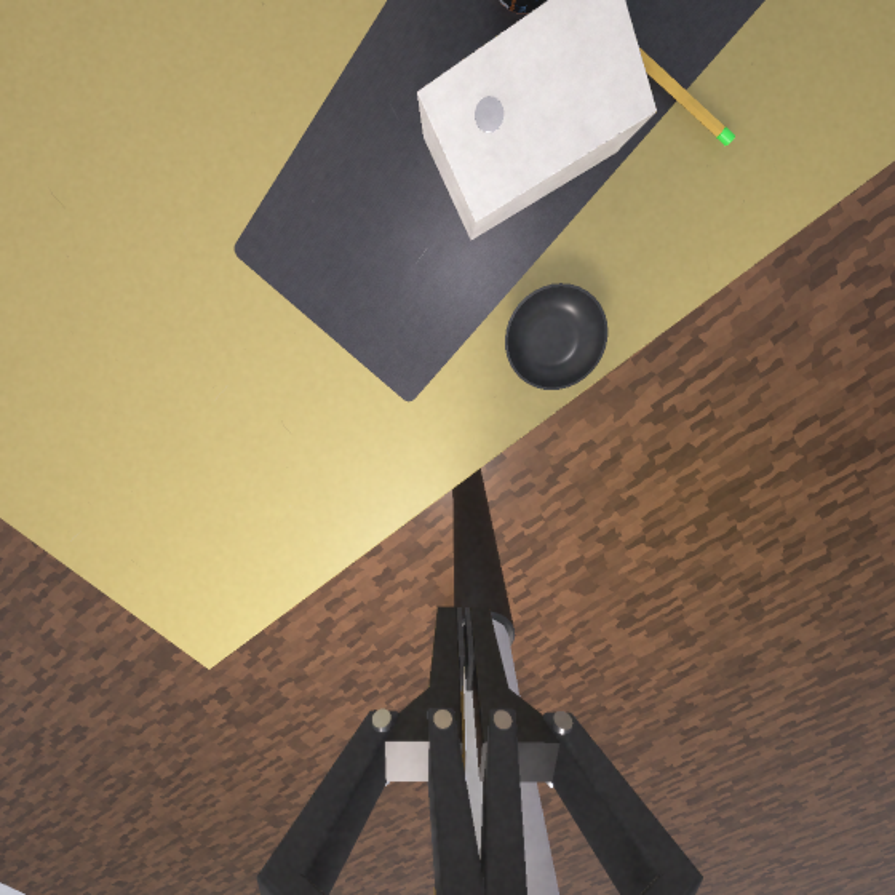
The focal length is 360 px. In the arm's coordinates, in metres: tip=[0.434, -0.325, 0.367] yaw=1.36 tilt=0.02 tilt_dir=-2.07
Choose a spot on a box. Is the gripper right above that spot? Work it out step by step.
Box: pixel (548, 107)
Going straight down, the gripper lands at: (453, 410)
Error right in the image: about 0.065 m
Error up in the image: about 0.265 m
Image right, in the arm's axes = (cos(yaw), sin(yaw)) = (cos(1.36), sin(1.36)) = (0.209, 0.978)
Image up, in the arm's axes = (-sin(yaw), cos(yaw)) = (-0.978, 0.209)
Move = error right * image right + error up * image up = 0.065 * (0.209, 0.978) + 0.265 * (-0.978, 0.209) = (-0.246, 0.119) m
Goal = tip + move = (0.434, -0.325) + (-0.246, 0.119) = (0.188, -0.206) m
Distance to move = sqrt((-0.246)^2 + 0.119^2) = 0.273 m
Lined up (within 0.02 m)? 0.273 >= 0.02, so no
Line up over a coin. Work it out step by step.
Coin: pixel (489, 114)
Going straight down, the gripper lands at: (453, 410)
Error right in the image: about 0.018 m
Error up in the image: about 0.260 m
Image right, in the arm's axes = (cos(yaw), sin(yaw)) = (cos(1.36), sin(1.36)) = (0.209, 0.978)
Image up, in the arm's axes = (-sin(yaw), cos(yaw)) = (-0.978, 0.209)
Move = error right * image right + error up * image up = 0.018 * (0.209, 0.978) + 0.260 * (-0.978, 0.209) = (-0.251, 0.072) m
Goal = tip + move = (0.434, -0.325) + (-0.251, 0.072) = (0.183, -0.253) m
Distance to move = sqrt((-0.251)^2 + 0.072^2) = 0.261 m
Already lined up (within 0.02 m)? 0.261 >= 0.02, so no
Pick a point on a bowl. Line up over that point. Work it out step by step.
Bowl: pixel (556, 336)
Going straight down, the gripper lands at: (453, 410)
Error right in the image: about 0.114 m
Error up in the image: about 0.091 m
Image right, in the arm's axes = (cos(yaw), sin(yaw)) = (cos(1.36), sin(1.36)) = (0.209, 0.978)
Image up, in the arm's axes = (-sin(yaw), cos(yaw)) = (-0.978, 0.209)
Move = error right * image right + error up * image up = 0.114 * (0.209, 0.978) + 0.091 * (-0.978, 0.209) = (-0.065, 0.131) m
Goal = tip + move = (0.434, -0.325) + (-0.065, 0.131) = (0.369, -0.194) m
Distance to move = sqrt((-0.065)^2 + 0.131^2) = 0.146 m
Already lined up (within 0.02 m)? 0.146 >= 0.02, so no
